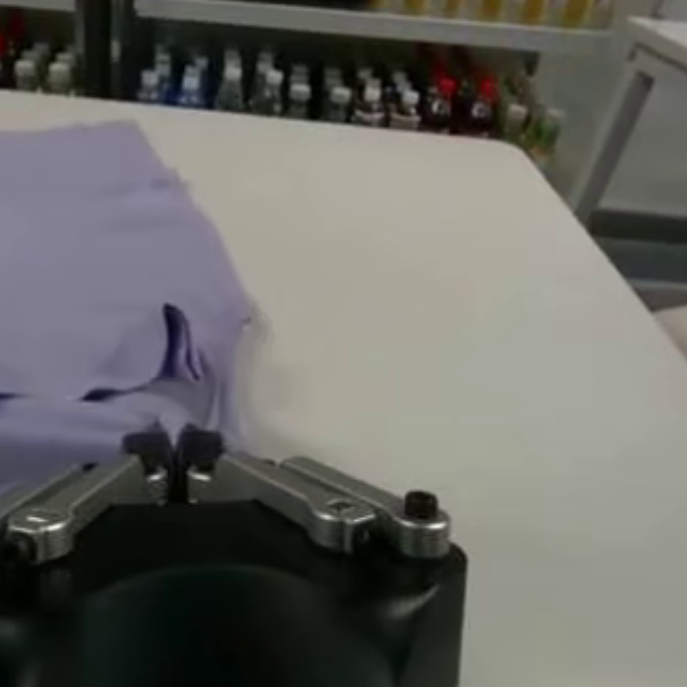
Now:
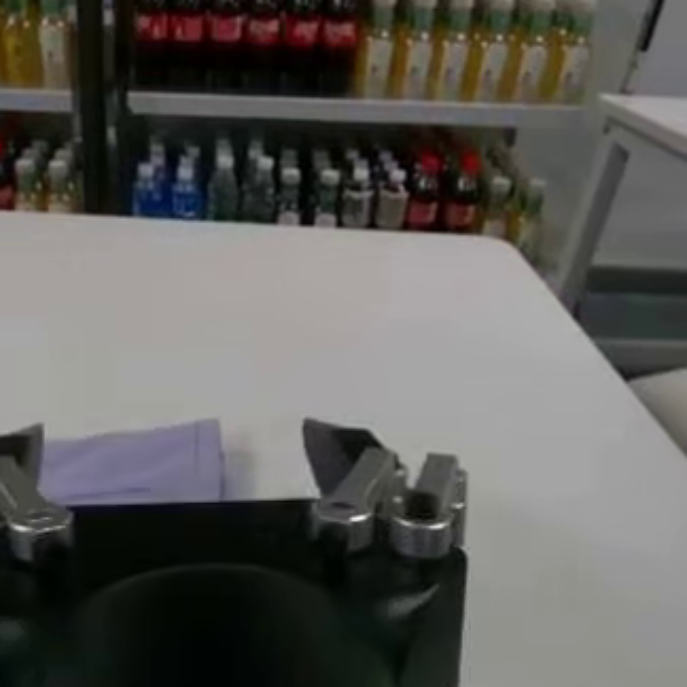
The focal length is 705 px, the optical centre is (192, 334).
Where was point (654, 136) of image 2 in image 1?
[683, 62]
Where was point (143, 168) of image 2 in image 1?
[147, 77]
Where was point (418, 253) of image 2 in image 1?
[426, 155]
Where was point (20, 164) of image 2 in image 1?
[20, 65]
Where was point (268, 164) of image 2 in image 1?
[277, 78]
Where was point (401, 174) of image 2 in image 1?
[414, 97]
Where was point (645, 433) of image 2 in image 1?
[644, 335]
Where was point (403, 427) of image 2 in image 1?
[396, 315]
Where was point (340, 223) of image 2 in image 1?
hidden
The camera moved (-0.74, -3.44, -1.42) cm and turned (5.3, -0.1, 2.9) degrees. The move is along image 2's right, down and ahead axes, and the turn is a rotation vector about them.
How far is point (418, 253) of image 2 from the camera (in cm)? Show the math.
Same point in image 1: (426, 155)
Lens distortion: small
Corrected for the turn = (426, 155) rotated by (-5.3, 0.1, -2.9) degrees = (415, 212)
Shift in y = 212 - 253 = -41 px
Pixels from centre = 212 - 334 = -122 px
Depth = (focal length * move down - pixels from centre * move ahead) / shift = (705 * (-3.44) - (-122) * (-1.42)) / (-41) = (-2425.2 - 173.24) / (-41) = -2598.44 / (-41) = 63.4 cm
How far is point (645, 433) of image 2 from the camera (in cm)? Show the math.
Same point in image 1: (644, 335)
Lens distortion: small
Corrected for the turn = (644, 335) rotated by (-5.3, 0.1, -2.9) degrees = (648, 377)
Shift in y = 377 - 433 = -56 px
Pixels from centre = 377 - 334 = 43 px
Depth = (focal length * move down - pixels from centre * move ahead) / shift = (705 * (-3.44) - 43 * (-1.42)) / (-56) = (-2425.2 - (-61.06)) / (-56) = -2364.14 / (-56) = 42.2 cm
